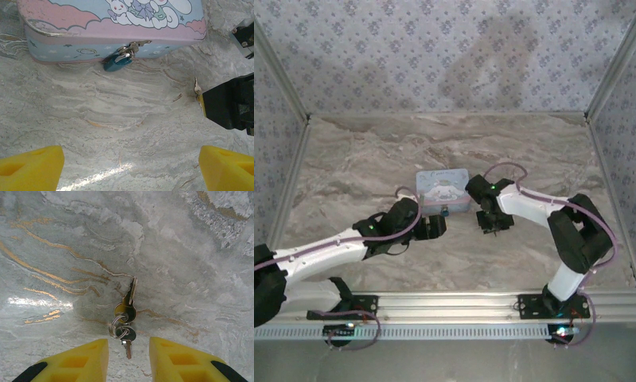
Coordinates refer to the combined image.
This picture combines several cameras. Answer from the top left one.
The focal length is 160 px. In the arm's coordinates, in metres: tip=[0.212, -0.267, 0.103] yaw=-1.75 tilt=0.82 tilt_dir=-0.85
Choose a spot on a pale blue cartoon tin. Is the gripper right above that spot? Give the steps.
Pale blue cartoon tin: pixel (111, 28)
Spot straight below the gripper: (83, 138)
Gap right in the picture ≈ -0.008 m (measured in the arm's xy plane; from this camera angle, the point appears right of the landing spot)
Gap up in the picture ≈ 0.085 m
Picture right, in the arm's axes = (cos(yaw), sin(yaw)) = (cos(-1.75), sin(-1.75)) = (-0.178, -0.984)
Picture up, in the arm's axes = (-sin(yaw), cos(yaw)) = (0.984, -0.178)
Move = gap right × picture right + gap up × picture up = -0.008 × (-0.178, -0.984) + 0.085 × (0.984, -0.178) = (0.085, -0.007) m
Target = tip + move = (0.212, -0.267) + (0.085, -0.007) = (0.297, -0.274) m
Distance to move = √(0.085² + (-0.007)²) = 0.085 m
Lined up (within 0.02 m)? 0.085 ≥ 0.02, so no
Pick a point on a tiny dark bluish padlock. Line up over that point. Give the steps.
Tiny dark bluish padlock: pixel (117, 62)
Spot straight below the gripper: (83, 138)
Gap right in the picture ≈ 0.021 m
Gap up in the picture ≈ 0.079 m
Picture right, in the arm's axes = (cos(yaw), sin(yaw)) = (cos(-1.75), sin(-1.75)) = (-0.178, -0.984)
Picture up, in the arm's axes = (-sin(yaw), cos(yaw)) = (0.984, -0.178)
Move = gap right × picture right + gap up × picture up = 0.021 × (-0.178, -0.984) + 0.079 × (0.984, -0.178) = (0.074, -0.035) m
Target = tip + move = (0.212, -0.267) + (0.074, -0.035) = (0.286, -0.302) m
Distance to move = √(0.074² + (-0.035)²) = 0.082 m
Lined up before moving (within 0.02 m)? 0.082 ≥ 0.02, so no
